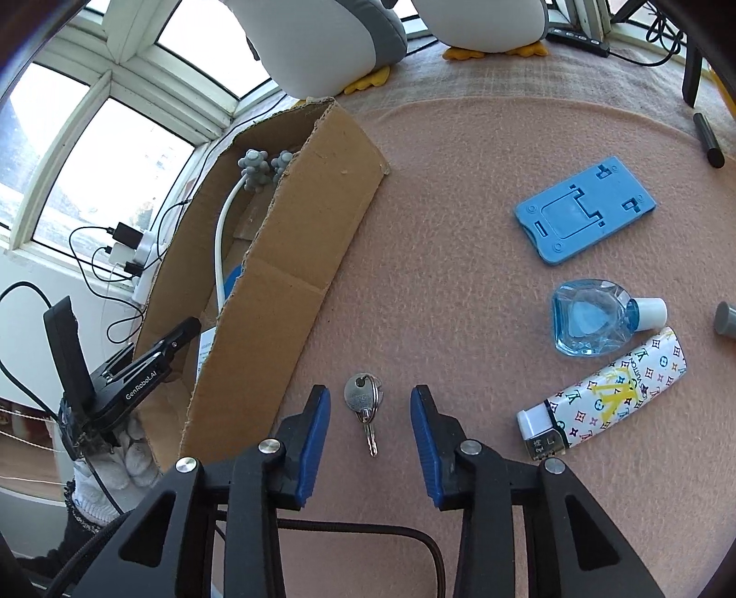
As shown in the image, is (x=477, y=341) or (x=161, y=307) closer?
(x=477, y=341)

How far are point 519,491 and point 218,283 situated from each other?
19.2 cm

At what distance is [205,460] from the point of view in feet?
0.427

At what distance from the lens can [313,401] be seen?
0.334ft

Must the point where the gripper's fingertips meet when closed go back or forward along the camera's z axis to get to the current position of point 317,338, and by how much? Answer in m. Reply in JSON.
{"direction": "forward", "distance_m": 0.042}

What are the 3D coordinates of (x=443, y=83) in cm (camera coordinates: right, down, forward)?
(6.5, -20.8, 17.9)

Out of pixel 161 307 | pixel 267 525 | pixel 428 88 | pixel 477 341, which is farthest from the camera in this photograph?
pixel 161 307

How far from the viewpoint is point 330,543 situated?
0.131 metres

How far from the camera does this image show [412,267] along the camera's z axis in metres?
0.149

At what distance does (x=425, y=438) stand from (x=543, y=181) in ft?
0.461

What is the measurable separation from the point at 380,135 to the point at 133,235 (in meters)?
0.529

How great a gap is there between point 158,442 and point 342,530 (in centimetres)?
15.0

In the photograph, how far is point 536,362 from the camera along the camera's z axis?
4.18 inches

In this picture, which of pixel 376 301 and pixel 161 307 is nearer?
pixel 376 301

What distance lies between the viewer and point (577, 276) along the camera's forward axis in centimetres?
10.3

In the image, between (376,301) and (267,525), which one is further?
(376,301)

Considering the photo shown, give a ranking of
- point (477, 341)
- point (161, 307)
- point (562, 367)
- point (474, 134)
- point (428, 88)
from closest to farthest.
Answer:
1. point (562, 367)
2. point (477, 341)
3. point (474, 134)
4. point (428, 88)
5. point (161, 307)

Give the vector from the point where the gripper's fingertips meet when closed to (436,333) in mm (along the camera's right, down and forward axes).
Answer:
(31, -30, 4)

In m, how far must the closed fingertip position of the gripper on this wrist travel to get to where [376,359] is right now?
0.024

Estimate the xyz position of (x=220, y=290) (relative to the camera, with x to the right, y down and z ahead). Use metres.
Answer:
(-0.098, -0.020, 0.168)

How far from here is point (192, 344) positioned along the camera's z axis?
253mm

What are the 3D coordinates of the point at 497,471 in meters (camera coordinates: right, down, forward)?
(0.035, 0.041, 0.064)

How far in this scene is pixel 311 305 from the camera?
163 millimetres

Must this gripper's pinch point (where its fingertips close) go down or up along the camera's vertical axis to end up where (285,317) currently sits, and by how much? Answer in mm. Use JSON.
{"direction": "up", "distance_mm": 38}

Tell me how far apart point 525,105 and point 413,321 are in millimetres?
173

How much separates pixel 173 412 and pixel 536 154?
337 millimetres

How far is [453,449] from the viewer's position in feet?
0.250
